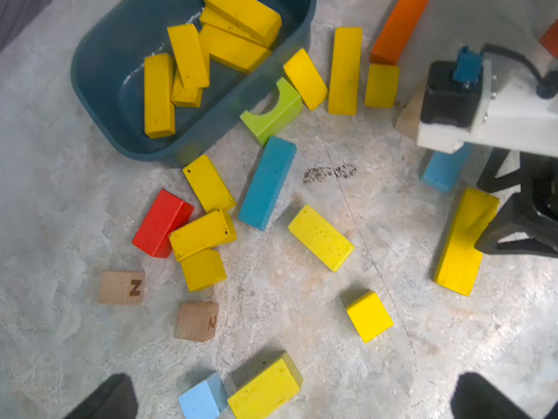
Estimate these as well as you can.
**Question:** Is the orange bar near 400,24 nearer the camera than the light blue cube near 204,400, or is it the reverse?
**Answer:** light blue cube

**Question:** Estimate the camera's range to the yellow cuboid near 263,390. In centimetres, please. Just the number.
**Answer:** 27.8

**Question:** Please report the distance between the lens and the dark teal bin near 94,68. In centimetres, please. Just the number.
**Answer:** 34.6

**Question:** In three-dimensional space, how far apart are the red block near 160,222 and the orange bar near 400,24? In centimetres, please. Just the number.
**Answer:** 30.9

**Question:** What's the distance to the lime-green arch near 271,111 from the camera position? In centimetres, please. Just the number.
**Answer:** 32.8

